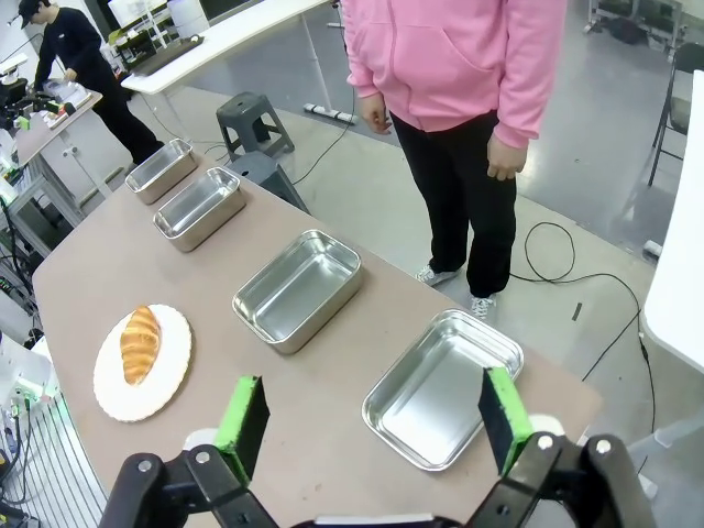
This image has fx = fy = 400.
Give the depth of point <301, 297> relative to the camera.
~0.621 metres
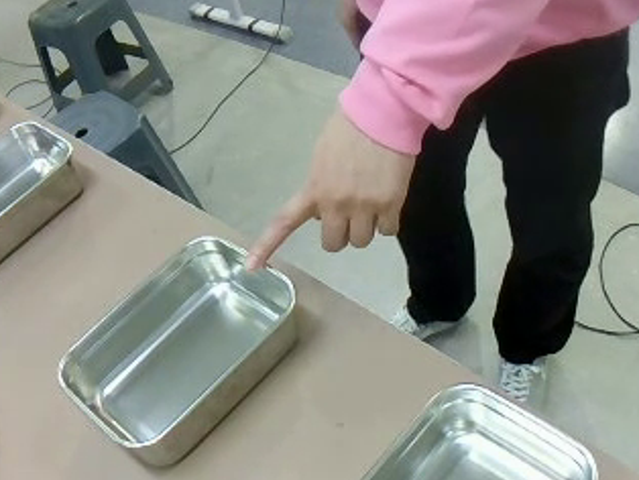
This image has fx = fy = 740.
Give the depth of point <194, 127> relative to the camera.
~2.388 metres
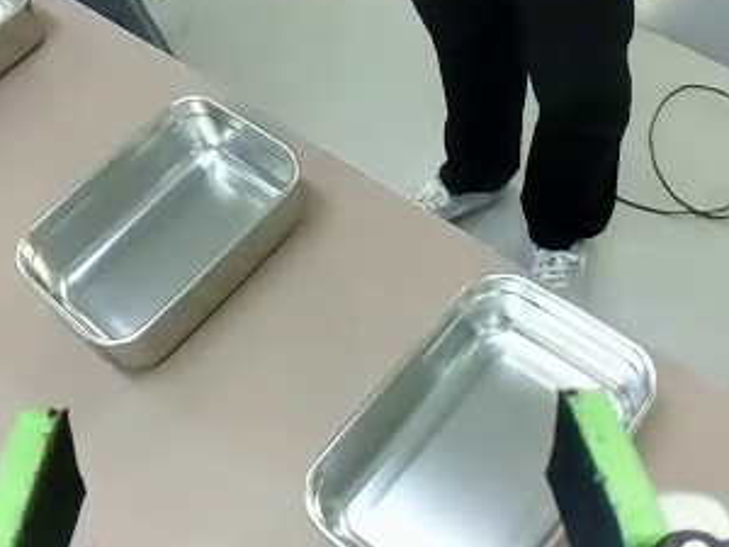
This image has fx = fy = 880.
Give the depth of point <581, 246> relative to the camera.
~1.534 metres
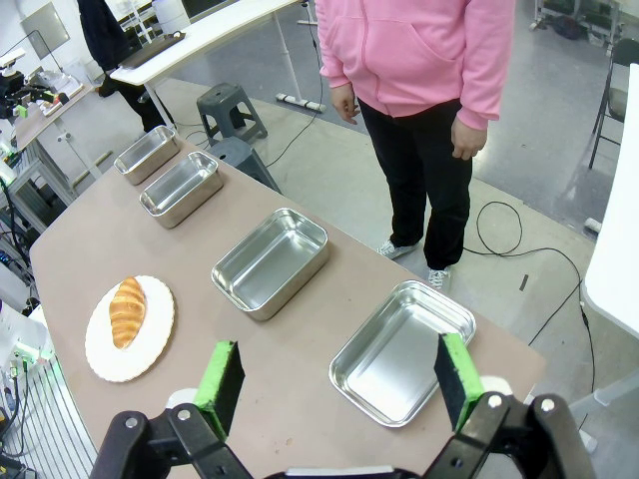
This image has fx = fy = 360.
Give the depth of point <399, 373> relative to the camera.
~0.468 metres
